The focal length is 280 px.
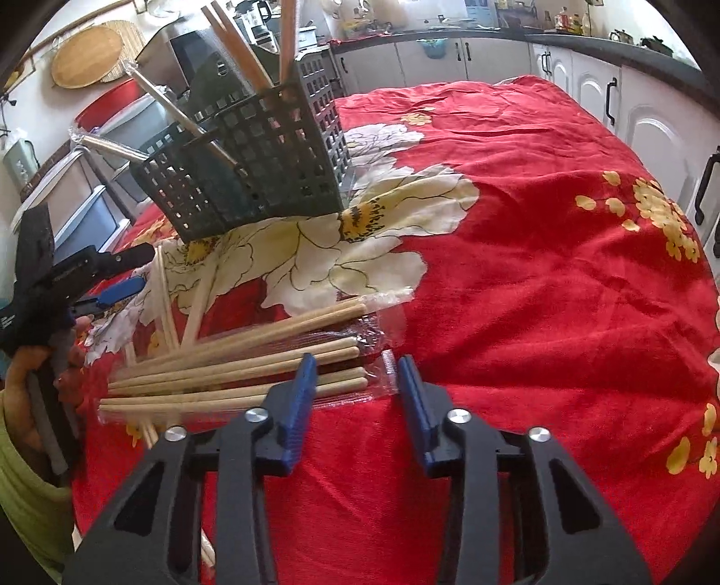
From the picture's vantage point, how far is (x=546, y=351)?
9.7 cm

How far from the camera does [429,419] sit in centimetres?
7.8

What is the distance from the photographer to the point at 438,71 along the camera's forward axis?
1.228m

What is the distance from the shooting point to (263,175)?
175 millimetres

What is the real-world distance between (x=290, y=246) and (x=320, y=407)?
0.359 feet

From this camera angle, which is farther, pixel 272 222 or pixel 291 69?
pixel 272 222

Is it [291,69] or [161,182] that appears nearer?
[291,69]

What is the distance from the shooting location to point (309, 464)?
0.324 feet

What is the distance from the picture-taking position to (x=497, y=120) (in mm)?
234

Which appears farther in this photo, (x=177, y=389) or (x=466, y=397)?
(x=177, y=389)

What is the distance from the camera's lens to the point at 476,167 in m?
0.185

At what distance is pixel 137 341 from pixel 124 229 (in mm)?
806

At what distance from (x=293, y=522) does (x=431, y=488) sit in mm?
57

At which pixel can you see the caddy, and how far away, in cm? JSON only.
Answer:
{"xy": [252, 153], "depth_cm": 16.0}

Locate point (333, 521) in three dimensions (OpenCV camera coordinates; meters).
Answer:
(-0.009, 0.087, 0.080)

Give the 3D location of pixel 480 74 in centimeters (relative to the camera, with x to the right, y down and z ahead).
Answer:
(74.3, -133.2, 113.5)

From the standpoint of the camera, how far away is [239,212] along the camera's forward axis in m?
0.205

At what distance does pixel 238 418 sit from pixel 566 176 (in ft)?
0.774
